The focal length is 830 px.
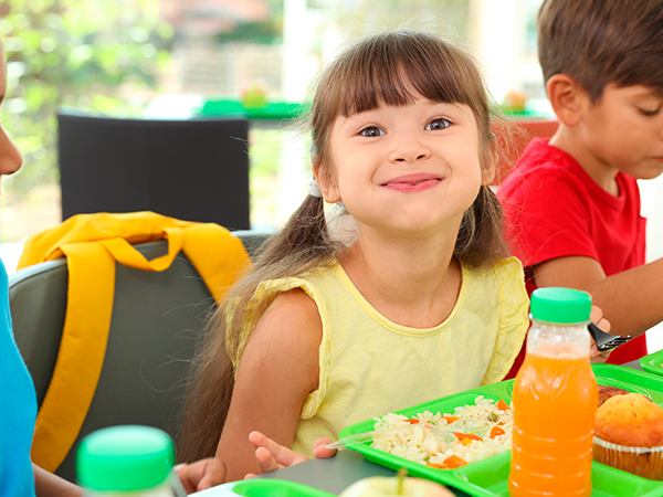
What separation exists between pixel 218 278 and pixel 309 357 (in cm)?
25

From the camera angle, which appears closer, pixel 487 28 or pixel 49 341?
pixel 49 341

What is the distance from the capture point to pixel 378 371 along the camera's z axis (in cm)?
116

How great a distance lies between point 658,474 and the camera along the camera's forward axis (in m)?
0.77

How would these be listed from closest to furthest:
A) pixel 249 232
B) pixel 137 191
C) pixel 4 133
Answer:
pixel 4 133, pixel 249 232, pixel 137 191

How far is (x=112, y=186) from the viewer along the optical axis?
2317 mm

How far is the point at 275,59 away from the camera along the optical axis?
519cm

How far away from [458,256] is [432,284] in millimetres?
102

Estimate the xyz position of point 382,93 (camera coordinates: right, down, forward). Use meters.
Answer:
(0.07, -0.21, 1.11)

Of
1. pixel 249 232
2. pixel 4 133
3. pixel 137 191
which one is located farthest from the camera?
pixel 137 191

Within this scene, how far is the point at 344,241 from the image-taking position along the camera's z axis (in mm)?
1265

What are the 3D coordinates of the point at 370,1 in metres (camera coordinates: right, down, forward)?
(0.24, -1.50, 5.08)

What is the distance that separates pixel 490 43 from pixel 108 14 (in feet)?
7.88

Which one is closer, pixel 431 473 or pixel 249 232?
pixel 431 473

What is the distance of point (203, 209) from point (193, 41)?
2.92 meters

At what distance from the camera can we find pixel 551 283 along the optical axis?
141cm

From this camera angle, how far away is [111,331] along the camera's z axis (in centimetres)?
122

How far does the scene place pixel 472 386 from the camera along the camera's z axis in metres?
1.23

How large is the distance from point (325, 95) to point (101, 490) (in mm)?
844

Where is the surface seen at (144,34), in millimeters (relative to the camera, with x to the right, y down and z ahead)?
(-1108, -1265, 4931)

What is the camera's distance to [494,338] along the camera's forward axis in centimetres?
127

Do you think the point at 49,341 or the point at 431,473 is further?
the point at 49,341

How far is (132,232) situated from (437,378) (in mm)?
499
